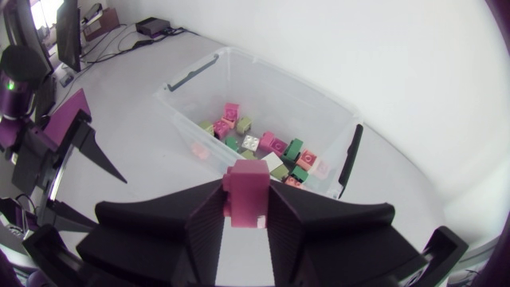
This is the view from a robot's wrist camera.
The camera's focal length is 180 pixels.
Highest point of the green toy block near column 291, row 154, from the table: 5.7 cm
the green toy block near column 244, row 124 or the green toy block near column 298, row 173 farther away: The green toy block near column 244, row 124
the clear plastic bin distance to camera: 33.6 cm
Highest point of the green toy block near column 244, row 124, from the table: 3.6 cm
